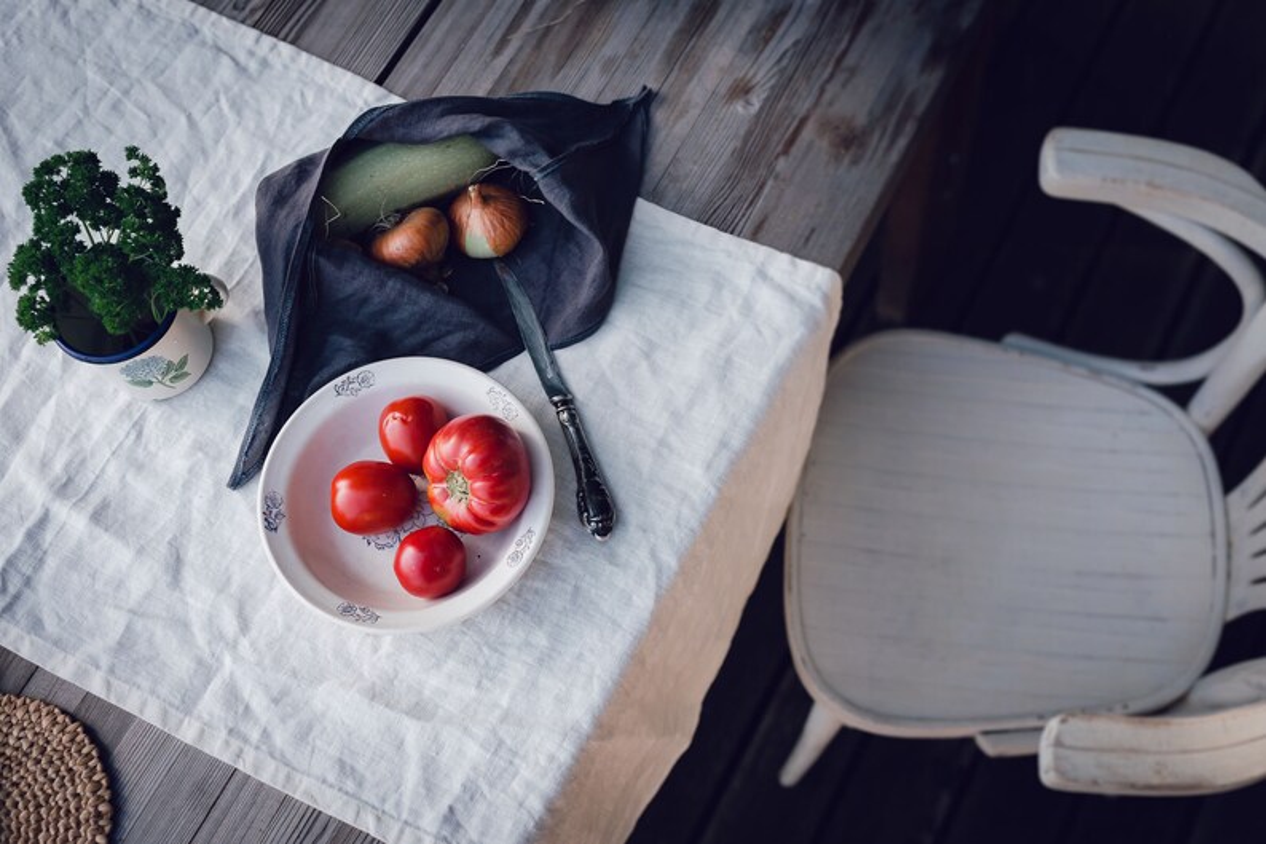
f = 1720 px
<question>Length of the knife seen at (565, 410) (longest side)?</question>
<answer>0.7 feet</answer>
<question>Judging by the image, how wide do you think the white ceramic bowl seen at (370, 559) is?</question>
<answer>0.7 feet</answer>
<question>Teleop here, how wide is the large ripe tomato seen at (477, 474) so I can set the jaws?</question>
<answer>0.3 feet</answer>
